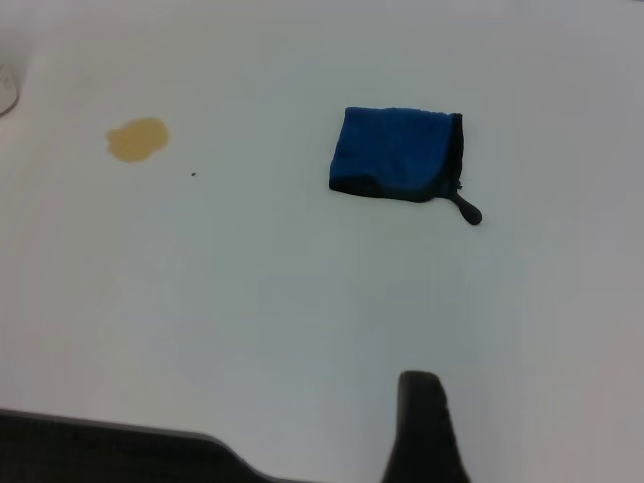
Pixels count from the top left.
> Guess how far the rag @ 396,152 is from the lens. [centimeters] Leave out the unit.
59.7
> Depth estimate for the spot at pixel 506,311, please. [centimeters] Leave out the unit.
51.9
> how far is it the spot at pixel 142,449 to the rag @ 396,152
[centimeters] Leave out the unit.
34.8
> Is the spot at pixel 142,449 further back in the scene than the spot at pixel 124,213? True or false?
false
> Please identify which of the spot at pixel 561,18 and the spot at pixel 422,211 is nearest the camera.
spot at pixel 422,211
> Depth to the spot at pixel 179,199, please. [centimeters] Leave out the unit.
58.2
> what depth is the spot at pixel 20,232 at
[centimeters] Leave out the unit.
56.3
